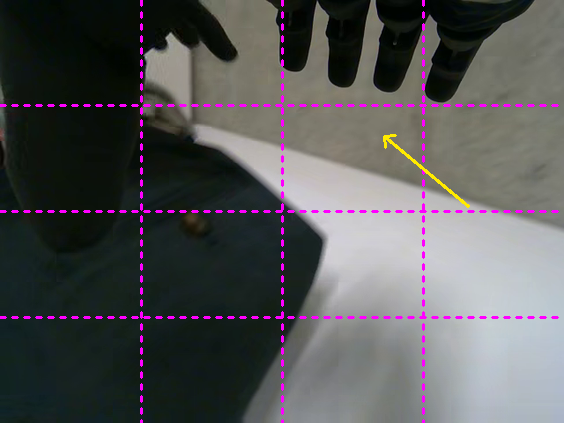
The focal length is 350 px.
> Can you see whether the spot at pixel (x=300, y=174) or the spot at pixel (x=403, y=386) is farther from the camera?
The spot at pixel (x=300, y=174)
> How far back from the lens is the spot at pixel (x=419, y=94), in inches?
22.8 inches
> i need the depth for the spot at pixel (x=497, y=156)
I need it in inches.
21.0 inches
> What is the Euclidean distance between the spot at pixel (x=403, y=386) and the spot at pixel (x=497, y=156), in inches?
17.7 inches
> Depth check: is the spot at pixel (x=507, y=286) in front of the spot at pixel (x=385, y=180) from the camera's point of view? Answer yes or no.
Yes
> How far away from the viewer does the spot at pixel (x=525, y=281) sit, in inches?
13.9 inches
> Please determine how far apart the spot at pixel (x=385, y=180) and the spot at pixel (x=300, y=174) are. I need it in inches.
6.2 inches
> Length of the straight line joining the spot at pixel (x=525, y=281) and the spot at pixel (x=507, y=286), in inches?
1.2 inches
